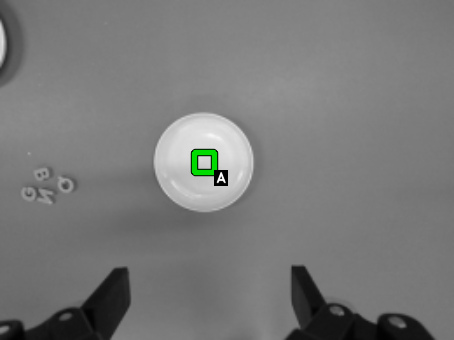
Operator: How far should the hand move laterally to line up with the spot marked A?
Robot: 1.4 inches to the left.
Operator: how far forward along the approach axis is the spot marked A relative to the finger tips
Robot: 16.3 inches.
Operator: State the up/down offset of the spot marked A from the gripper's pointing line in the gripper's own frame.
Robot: 1.2 inches up.
